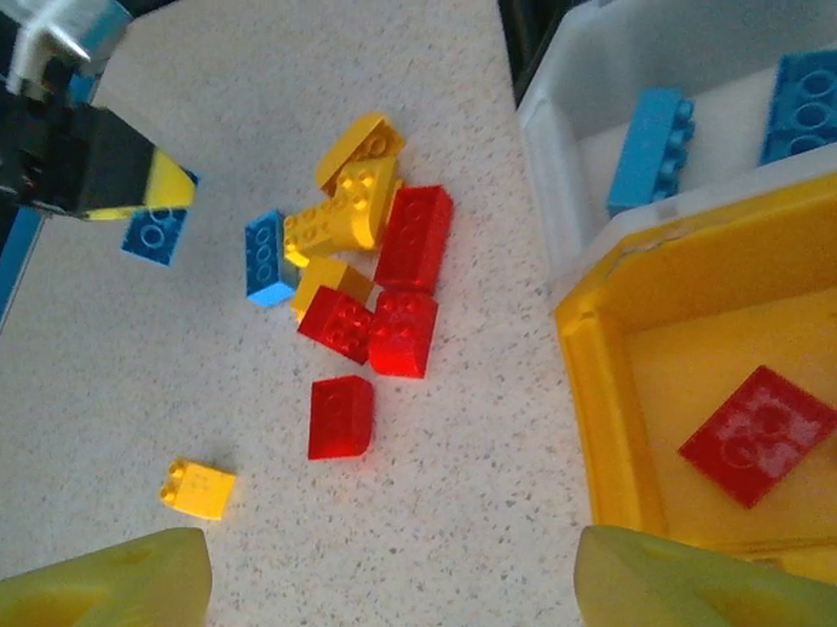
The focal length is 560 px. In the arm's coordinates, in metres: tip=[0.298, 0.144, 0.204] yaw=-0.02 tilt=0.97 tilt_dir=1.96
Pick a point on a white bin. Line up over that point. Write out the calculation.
White bin: at (559, 171)
Spot straight below the gripper: (608, 570)
Gap right in the picture: about 0.013 m (measured in the arm's xy plane; from this camera angle, the point appears left of the landing spot)
Gap up in the picture: about 0.179 m
Picture right, in the arm's axes = (cos(yaw), sin(yaw)) = (cos(-0.02), sin(-0.02)) = (1.000, -0.020)
Picture up, in the arm's axes = (-sin(yaw), cos(yaw)) = (0.020, 1.000)
Move = gap right * picture right + gap up * picture up = 0.013 * (1.000, -0.020) + 0.179 * (0.020, 1.000) = (0.017, 0.179) m
Target = tip + move = (0.298, 0.144) + (0.017, 0.179) = (0.315, 0.323) m
Distance to move = sqrt(0.017^2 + 0.179^2) = 0.180 m
Lined up already (within 0.02 m)? 0.180 >= 0.02, so no
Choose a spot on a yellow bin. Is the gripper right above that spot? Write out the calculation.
Yellow bin: at (595, 371)
Spot straight below the gripper: (608, 570)
Gap right in the picture: about 0.013 m (measured in the arm's xy plane; from this camera angle, the point appears left of the landing spot)
Gap up in the picture: about 0.077 m
Picture right, in the arm's axes = (cos(yaw), sin(yaw)) = (cos(-0.02), sin(-0.02)) = (1.000, -0.020)
Picture up, in the arm's axes = (-sin(yaw), cos(yaw)) = (0.020, 1.000)
Move = gap right * picture right + gap up * picture up = 0.013 * (1.000, -0.020) + 0.077 * (0.020, 1.000) = (0.015, 0.077) m
Target = tip + move = (0.298, 0.144) + (0.015, 0.077) = (0.313, 0.221) m
Distance to move = sqrt(0.015^2 + 0.077^2) = 0.078 m
Lined up (within 0.02 m)? 0.078 >= 0.02, so no
